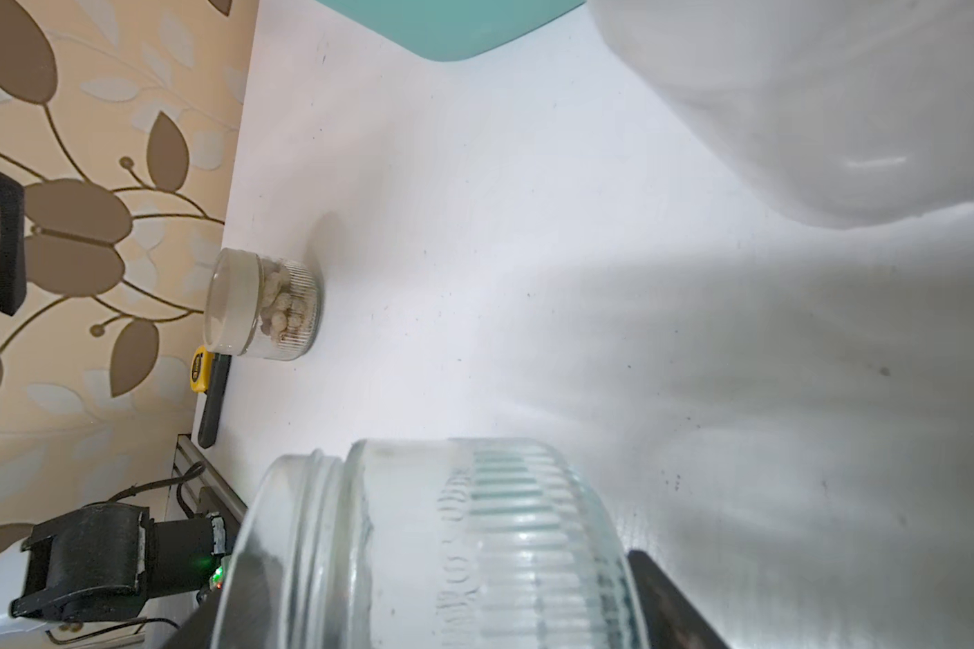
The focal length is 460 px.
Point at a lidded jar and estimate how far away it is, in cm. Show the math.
Position in the image: (263, 303)
Edges: (256, 357), (270, 259)
Size in pixels = √((270 − 256)² + (357 − 259)²) = 99 px
True size ≈ 7.5 cm
Depth = focal length × true size / size in pixels = 460 × 7.5 / 99 = 34.8 cm
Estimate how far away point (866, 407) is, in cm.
12.0
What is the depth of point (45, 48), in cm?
63.2
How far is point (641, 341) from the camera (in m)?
0.168
